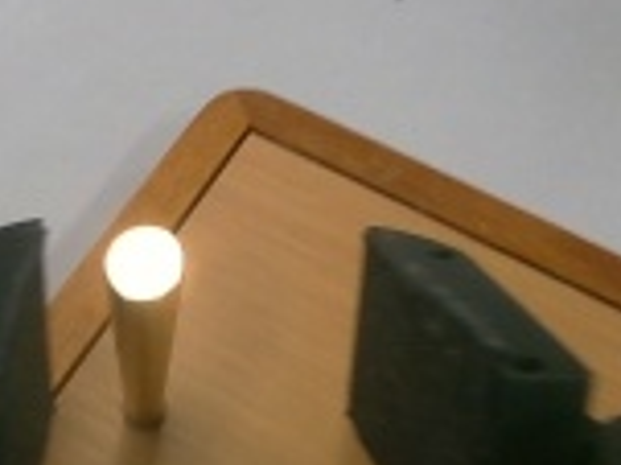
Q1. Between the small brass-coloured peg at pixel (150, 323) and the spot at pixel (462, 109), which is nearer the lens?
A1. the small brass-coloured peg at pixel (150, 323)

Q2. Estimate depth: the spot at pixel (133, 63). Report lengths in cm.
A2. 18.4 cm

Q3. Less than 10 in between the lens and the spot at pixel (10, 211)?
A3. yes

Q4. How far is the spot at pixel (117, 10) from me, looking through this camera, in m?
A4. 0.192 m

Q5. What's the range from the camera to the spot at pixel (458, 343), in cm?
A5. 8.4 cm

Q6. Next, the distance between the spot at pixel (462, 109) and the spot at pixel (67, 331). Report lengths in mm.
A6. 104 mm

